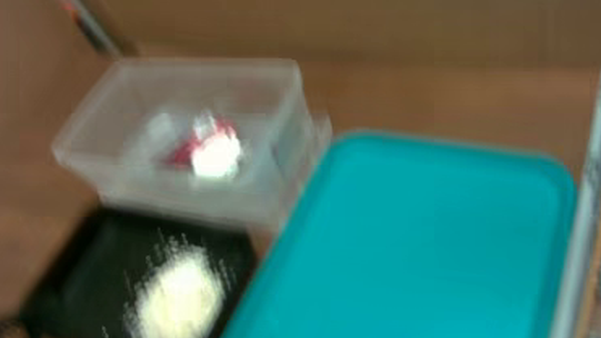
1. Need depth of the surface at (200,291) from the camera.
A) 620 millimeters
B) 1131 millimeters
A
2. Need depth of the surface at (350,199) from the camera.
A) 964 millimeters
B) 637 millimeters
B
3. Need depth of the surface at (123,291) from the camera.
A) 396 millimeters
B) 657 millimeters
B
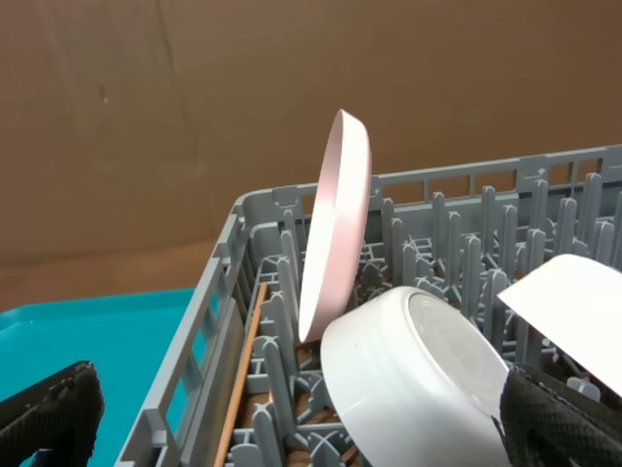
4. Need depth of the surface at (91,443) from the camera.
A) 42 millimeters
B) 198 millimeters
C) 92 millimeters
C
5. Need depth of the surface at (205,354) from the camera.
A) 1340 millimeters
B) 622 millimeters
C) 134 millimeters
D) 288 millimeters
D
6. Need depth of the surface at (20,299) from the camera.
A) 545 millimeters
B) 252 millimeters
A
